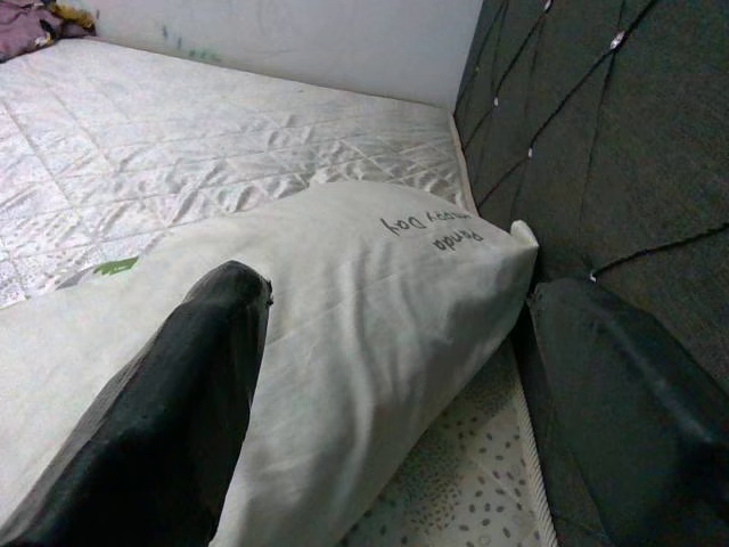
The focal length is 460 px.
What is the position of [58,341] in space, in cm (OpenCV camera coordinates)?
(-22.7, 5.2, 33.7)

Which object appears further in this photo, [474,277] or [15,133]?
[15,133]

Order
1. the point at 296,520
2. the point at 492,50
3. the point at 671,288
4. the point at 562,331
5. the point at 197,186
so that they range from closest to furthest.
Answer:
the point at 562,331
the point at 296,520
the point at 671,288
the point at 197,186
the point at 492,50

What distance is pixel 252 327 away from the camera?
0.087 meters

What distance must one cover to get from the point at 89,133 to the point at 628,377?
1.048 m

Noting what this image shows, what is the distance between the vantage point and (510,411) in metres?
0.535

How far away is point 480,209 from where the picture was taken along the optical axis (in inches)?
34.25

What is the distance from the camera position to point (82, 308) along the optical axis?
36.1 centimetres

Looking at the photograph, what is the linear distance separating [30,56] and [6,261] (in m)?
0.842

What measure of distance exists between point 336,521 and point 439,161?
0.862 m

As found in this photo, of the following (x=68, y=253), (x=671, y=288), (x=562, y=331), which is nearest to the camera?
(x=562, y=331)

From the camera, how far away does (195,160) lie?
880 mm

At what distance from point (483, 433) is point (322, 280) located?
261mm

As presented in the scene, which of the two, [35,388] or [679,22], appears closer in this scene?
[35,388]

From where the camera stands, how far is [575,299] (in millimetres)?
86

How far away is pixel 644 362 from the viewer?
0.218 feet

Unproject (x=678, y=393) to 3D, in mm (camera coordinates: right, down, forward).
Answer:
(42, 16, 61)

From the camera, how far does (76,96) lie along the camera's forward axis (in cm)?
101.2

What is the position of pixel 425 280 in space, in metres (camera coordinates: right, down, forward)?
(0.057, 0.010, 0.450)

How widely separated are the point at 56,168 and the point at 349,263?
0.648 meters

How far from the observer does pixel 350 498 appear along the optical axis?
0.328 m

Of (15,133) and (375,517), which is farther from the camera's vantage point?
(15,133)

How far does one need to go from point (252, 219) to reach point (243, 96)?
2.712 ft
